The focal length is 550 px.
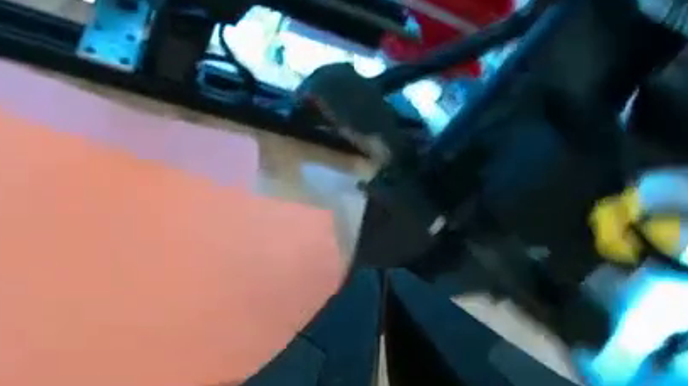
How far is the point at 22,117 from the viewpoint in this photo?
396mm

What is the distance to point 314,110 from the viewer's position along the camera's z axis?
0.558 meters

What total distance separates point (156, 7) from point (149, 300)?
10.82 inches

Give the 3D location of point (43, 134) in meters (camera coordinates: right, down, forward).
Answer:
(-0.219, -0.042, 0.392)

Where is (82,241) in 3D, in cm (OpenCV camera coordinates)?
(-16.3, 3.0, 33.6)

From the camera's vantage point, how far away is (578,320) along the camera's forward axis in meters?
0.246

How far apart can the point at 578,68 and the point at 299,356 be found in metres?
0.205

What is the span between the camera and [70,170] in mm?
377

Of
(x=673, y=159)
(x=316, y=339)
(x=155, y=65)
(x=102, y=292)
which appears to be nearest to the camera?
(x=316, y=339)

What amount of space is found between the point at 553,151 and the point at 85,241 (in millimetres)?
275

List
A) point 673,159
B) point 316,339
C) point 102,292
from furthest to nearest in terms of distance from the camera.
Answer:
point 102,292 > point 673,159 > point 316,339

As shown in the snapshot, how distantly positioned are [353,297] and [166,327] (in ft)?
0.856

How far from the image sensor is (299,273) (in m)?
0.406

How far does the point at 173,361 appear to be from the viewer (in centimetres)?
30.2

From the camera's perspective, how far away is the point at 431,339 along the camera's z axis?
0.073 m

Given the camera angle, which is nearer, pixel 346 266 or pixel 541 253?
pixel 541 253

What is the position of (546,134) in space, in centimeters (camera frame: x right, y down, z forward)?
(8.4, -2.4, 22.9)

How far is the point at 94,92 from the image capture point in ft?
1.526

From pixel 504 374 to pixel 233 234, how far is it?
0.356m

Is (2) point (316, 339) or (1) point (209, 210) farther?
(1) point (209, 210)

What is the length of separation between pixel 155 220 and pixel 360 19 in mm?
543

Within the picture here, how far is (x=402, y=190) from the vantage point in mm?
236

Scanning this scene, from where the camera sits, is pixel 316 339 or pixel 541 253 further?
pixel 541 253
